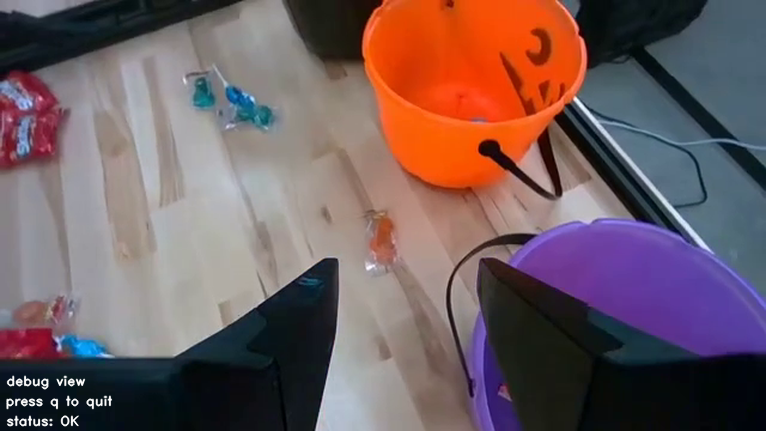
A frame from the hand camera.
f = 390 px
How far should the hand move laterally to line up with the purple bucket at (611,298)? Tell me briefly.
Best guess: 168 millimeters right.
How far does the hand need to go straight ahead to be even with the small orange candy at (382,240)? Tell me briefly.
255 millimeters along the approach axis.
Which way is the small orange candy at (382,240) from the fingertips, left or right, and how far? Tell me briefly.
Estimate: 10 millimeters left.
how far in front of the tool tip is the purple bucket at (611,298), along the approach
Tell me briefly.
The purple bucket at (611,298): 163 millimeters.
